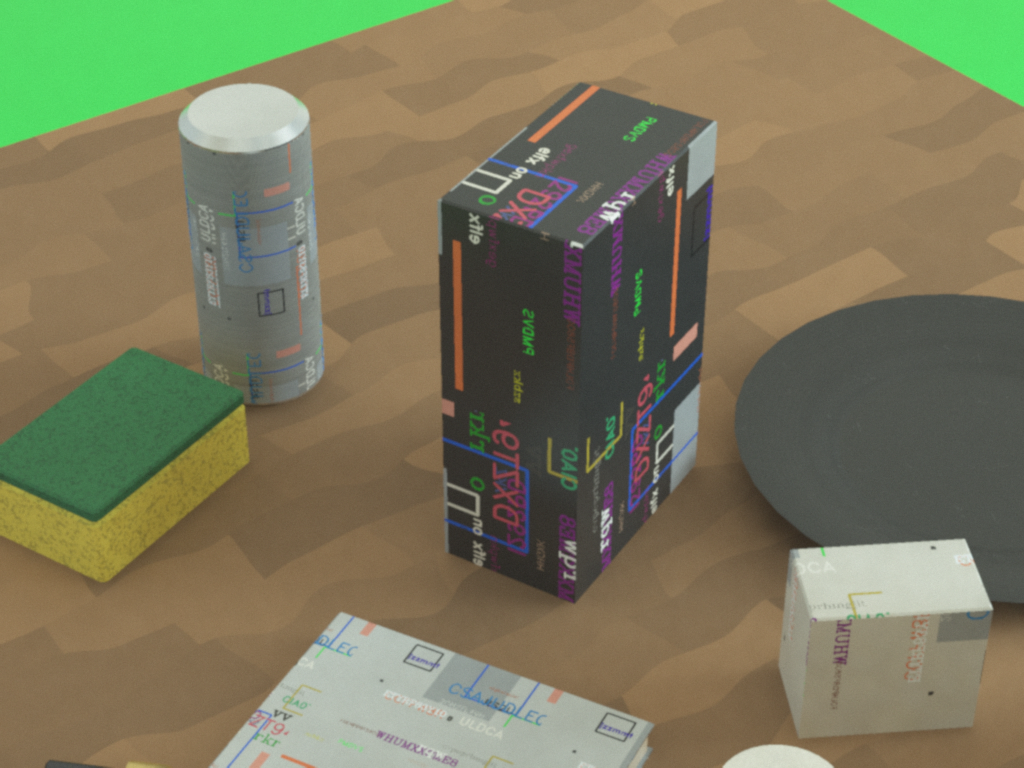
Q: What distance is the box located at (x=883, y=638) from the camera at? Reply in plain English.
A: About 774mm from the camera.
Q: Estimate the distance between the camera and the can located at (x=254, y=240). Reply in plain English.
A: Approximately 905mm.
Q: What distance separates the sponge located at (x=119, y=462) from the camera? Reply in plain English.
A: Close to 869mm.
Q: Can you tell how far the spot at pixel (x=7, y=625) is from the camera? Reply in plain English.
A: Roughly 849mm from the viewpoint.
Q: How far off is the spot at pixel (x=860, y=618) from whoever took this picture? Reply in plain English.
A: Its depth is about 767mm.
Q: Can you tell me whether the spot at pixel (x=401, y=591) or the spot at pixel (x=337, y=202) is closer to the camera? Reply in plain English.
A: The spot at pixel (x=401, y=591) is nearer.
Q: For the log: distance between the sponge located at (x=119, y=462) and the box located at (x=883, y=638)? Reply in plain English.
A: It's about 305mm.
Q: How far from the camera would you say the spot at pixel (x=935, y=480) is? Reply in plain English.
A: It's roughly 914mm from the lens.
